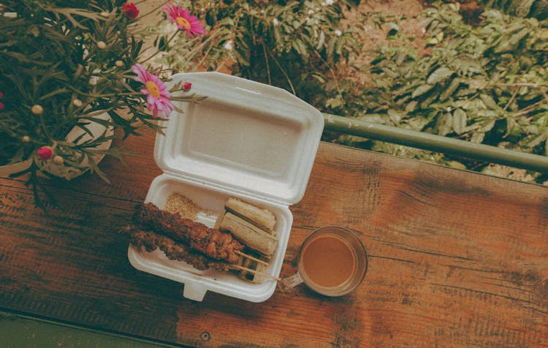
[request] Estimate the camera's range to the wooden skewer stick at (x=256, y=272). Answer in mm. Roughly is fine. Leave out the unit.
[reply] 481
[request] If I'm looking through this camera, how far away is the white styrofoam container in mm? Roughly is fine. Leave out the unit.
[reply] 534
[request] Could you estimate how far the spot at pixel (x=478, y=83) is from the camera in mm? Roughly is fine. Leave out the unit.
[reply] 706
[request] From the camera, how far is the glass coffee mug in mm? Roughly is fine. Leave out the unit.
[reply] 533
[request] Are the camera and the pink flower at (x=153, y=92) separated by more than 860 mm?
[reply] No.
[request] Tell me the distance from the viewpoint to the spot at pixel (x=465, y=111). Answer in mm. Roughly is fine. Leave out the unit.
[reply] 706
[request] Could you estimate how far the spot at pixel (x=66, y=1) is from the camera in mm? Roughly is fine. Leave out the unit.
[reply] 383
